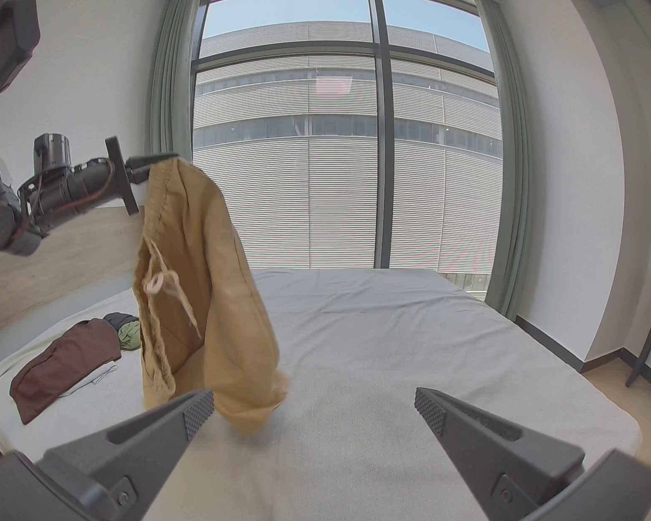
Of the two, the spot at pixel (244,439) and the spot at pixel (448,147), the one nearest the camera is the spot at pixel (244,439).
Measured from the camera, the spot at pixel (407,91) is 1.3 m away.
Looking through the camera, the spot at pixel (323,296) is about 0.9 m away.
The 3D distance between the spot at pixel (407,91) and the spot at pixel (448,147) comes to 0.5 m.
In the comparison between the spot at pixel (211,133) and the spot at pixel (124,307), the closer to the camera is the spot at pixel (124,307).
The scene depth at the spot at pixel (382,129) is 1.3 m.
Taking depth into account, the spot at pixel (124,307) and the spot at pixel (244,439) are 0.9 m apart.
distance from the spot at pixel (211,133) to the spot at pixel (323,296) is roughly 1.4 m
